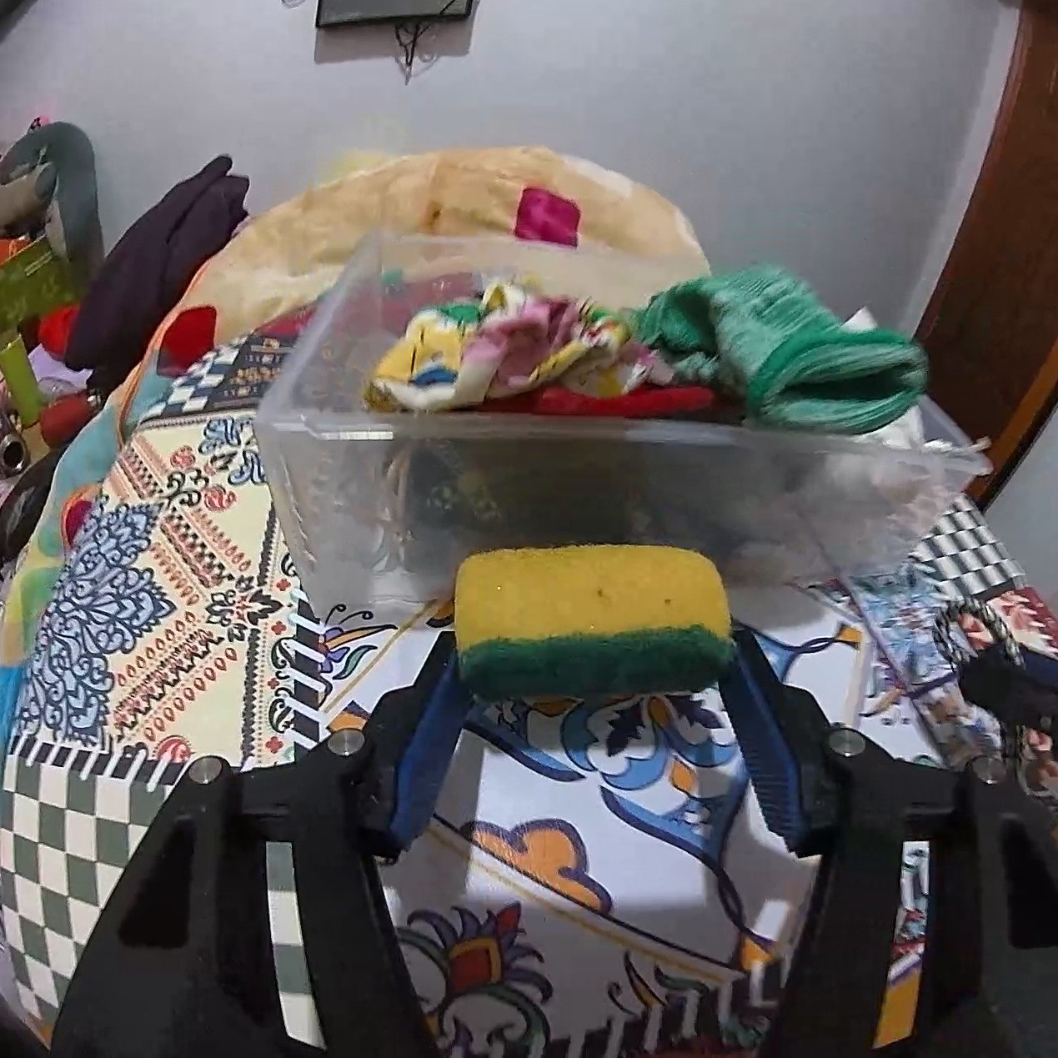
### Before the grasp: does the yellow sponge fit within a 5 cm grip aperture? Yes or no?
yes

### Now find how far the green knitted cloth at <753, 333> is from the yellow sponge at <567, 619>.
8.8 cm

### Actual length of the yellow sponge, please.
5.9 cm

### Let me know the depth of the green knitted cloth.
12.7 cm

### What's the distance to the yellow sponge from the camera position?
10.4 cm

